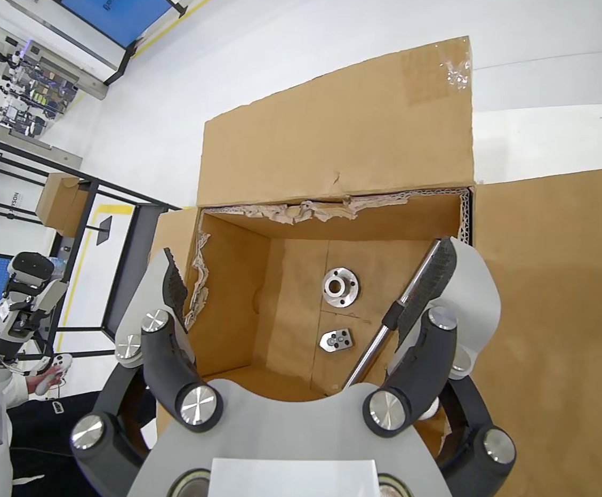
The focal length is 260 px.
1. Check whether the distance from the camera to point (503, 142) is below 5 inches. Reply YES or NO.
NO
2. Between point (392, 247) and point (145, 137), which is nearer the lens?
That's point (392, 247).
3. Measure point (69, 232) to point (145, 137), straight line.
Looks like 75.4 inches.
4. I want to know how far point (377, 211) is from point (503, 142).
roughly 8.4 inches
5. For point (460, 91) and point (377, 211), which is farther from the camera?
Point (377, 211) is the more distant one.
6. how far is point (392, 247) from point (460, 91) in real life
The distance is about 7.9 inches.
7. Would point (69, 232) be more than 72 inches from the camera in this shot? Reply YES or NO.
NO
